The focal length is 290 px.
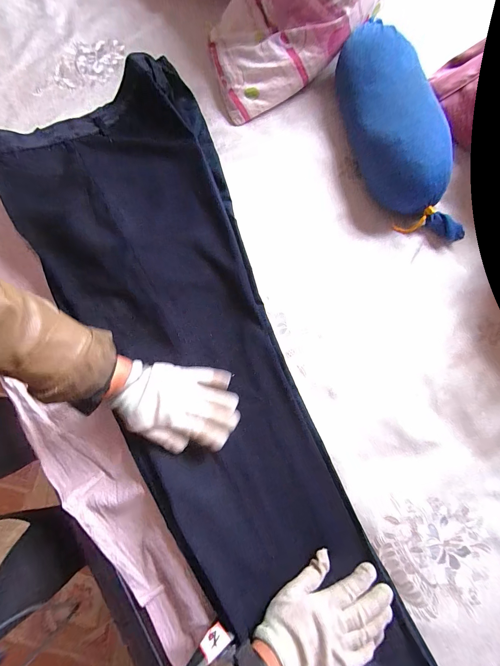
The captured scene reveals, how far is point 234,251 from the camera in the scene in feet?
1.486

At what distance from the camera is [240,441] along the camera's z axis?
39.4cm

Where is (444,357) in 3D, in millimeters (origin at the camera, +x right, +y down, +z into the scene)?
(281, 35, 415)

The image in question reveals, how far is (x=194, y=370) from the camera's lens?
38.6 cm

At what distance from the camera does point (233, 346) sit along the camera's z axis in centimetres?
42.8

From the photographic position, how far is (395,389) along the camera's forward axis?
1.341ft

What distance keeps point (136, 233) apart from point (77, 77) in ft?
1.423

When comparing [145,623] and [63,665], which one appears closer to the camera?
[145,623]

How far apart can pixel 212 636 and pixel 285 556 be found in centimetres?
11.3

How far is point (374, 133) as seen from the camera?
0.427 m

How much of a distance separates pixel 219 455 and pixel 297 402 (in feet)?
0.422

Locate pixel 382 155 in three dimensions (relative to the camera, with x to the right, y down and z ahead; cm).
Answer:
(19.6, -26.4, 42.7)

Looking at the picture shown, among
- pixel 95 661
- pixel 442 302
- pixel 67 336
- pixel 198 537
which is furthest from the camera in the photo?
pixel 95 661

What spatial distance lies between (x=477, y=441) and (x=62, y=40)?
1.081m

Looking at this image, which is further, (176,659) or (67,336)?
(176,659)

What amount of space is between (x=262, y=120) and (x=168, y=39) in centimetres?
31.9

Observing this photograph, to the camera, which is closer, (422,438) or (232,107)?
(422,438)

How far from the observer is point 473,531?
1.197 feet

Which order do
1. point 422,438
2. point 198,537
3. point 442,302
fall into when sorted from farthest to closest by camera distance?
point 442,302, point 422,438, point 198,537

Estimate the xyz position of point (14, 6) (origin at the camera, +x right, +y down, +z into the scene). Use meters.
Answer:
(-0.537, -0.744, 0.655)

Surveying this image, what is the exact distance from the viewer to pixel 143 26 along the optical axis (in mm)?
591

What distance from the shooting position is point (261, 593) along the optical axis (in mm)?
351

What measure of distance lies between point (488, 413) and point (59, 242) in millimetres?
662
